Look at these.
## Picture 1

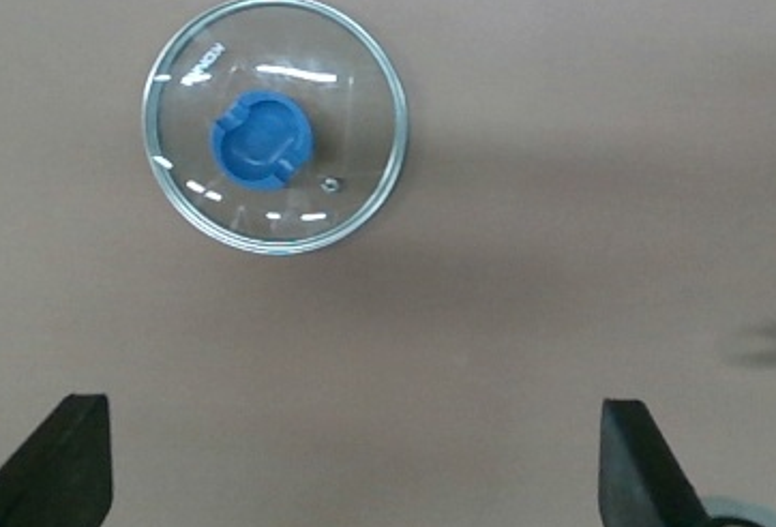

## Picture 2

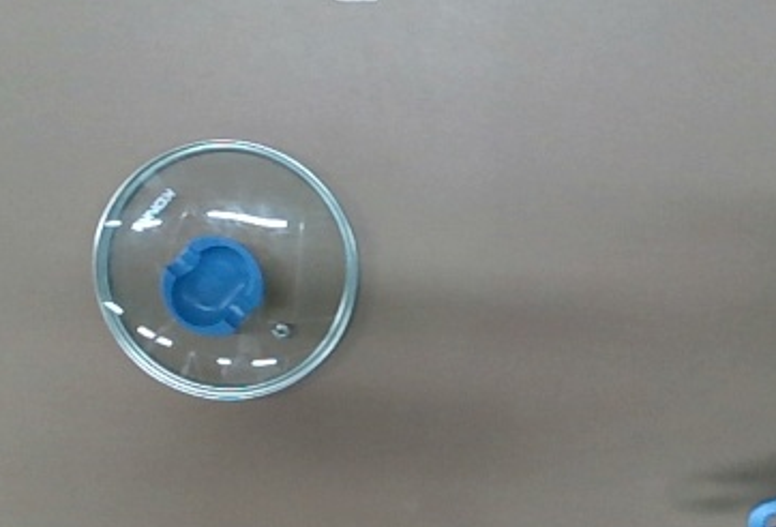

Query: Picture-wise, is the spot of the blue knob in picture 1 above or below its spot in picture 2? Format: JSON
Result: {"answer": "above"}
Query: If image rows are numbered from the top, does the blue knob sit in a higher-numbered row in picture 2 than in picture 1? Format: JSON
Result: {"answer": "yes"}
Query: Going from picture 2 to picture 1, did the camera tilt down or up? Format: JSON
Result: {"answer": "down"}
